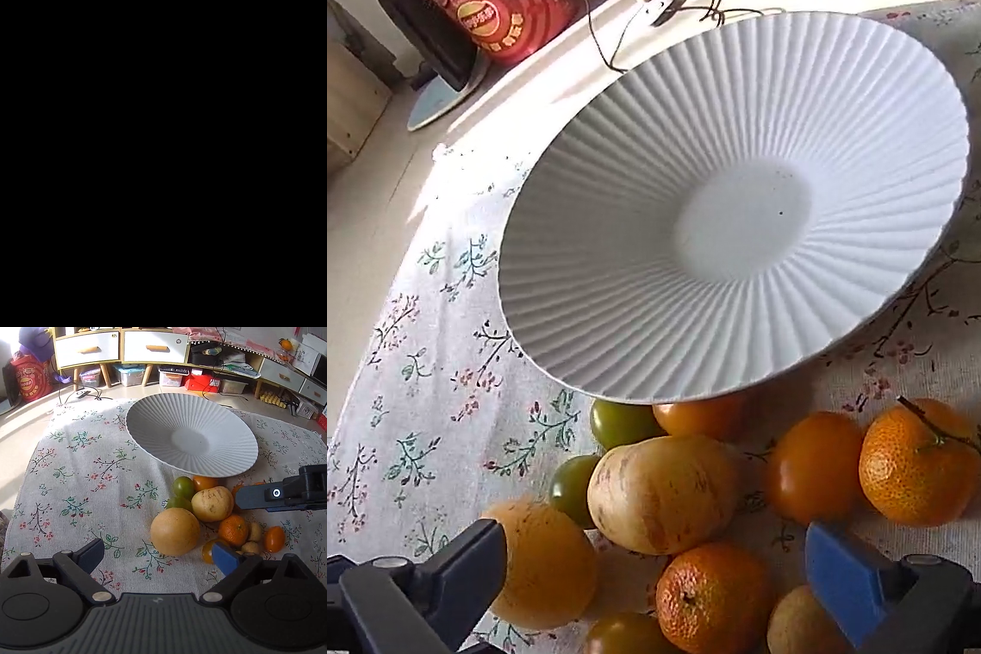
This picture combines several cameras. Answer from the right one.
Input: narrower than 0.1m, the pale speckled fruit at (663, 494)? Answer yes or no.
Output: yes
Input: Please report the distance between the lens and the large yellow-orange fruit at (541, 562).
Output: The camera is 0.206m from the large yellow-orange fruit at (541, 562).
